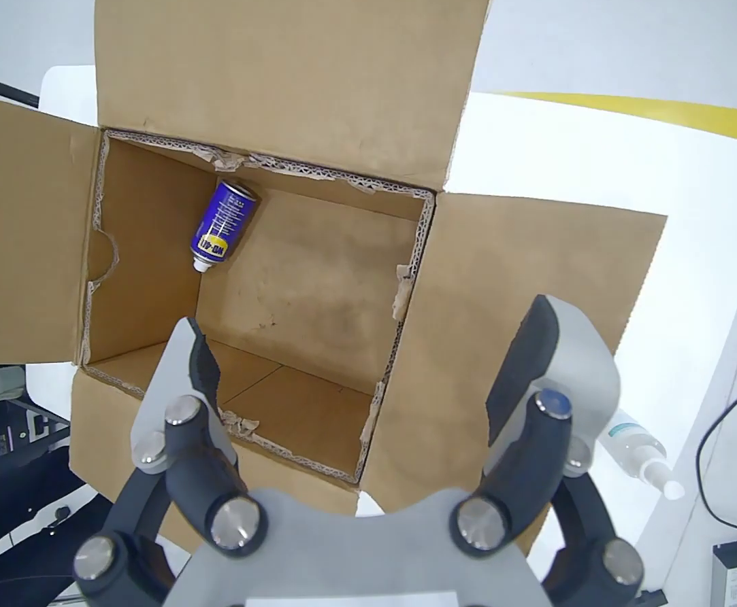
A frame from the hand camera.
**Question:** Which is nearest the camera out of the white bottle at (633, 444) and the bench at (716, 254)?
**Answer:** Closer: the white bottle

**Question:** I'd like the distance from the camera to the spot at (657, 425). (in inches)
**Answer:** 13.7 inches, roughly.

**Question:** Checking: how far is the spot at (164, 417) from my camera right now, in inches?
**Answer:** 3.4 inches, roughly.

**Question:** Give the depth of the box at (328, 308) relative to the camera. (in inches)
**Answer:** It's roughly 15.5 inches from the lens.

**Question:** Find the real distance, not the image one, between the box at (328, 308) and the white bottle at (633, 444). (in inches)
**Answer:** Roughly 12.7 inches in a straight line.

**Question:** Camera-to-spot at (190, 274) range, in inches?
**Answer:** Maybe 15.4 inches.

